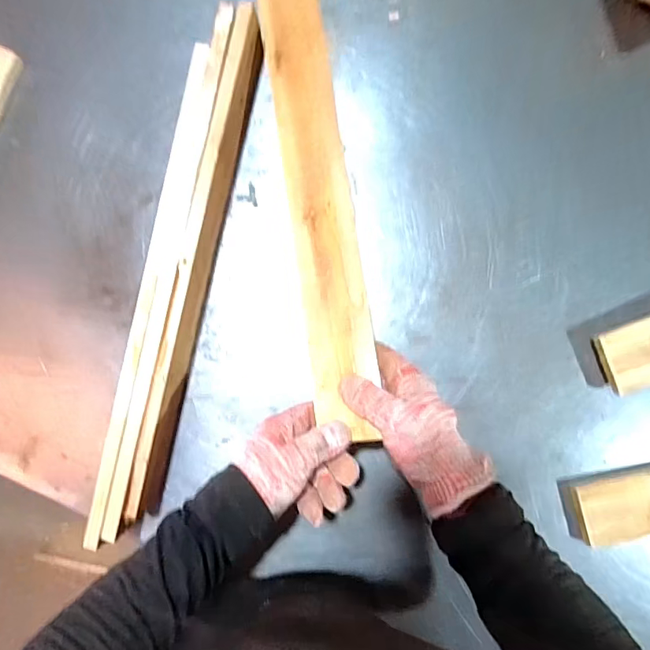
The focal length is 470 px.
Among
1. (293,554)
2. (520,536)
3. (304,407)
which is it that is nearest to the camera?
(520,536)

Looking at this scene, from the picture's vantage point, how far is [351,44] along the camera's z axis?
506mm

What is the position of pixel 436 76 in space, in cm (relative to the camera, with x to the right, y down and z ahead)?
(11.2, -25.4, 51.1)

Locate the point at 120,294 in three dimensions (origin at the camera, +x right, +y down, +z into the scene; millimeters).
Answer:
(-224, -32, 498)

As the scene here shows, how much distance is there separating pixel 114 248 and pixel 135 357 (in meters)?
0.139

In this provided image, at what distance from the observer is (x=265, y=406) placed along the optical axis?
495 millimetres

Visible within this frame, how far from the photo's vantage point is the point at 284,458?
0.355 meters

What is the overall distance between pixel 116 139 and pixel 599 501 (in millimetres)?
619

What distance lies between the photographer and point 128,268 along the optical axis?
50.1cm

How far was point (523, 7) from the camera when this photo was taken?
1.671 feet

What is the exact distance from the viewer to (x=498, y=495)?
1.171 feet

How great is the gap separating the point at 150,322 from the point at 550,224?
0.411 meters

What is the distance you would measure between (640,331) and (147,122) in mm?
540

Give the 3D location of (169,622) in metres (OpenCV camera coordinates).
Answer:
(-0.110, 0.210, 0.309)

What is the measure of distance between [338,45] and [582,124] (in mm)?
260

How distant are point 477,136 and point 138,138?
0.358 meters

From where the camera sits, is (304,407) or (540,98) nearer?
(304,407)

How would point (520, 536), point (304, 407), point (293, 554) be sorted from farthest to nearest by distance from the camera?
point (293, 554) → point (304, 407) → point (520, 536)

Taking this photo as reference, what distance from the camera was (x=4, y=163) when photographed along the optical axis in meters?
0.507

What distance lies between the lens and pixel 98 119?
512 millimetres

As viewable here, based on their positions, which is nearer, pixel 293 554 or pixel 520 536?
pixel 520 536

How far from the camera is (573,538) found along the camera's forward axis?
0.468m

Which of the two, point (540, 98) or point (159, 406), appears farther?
point (540, 98)
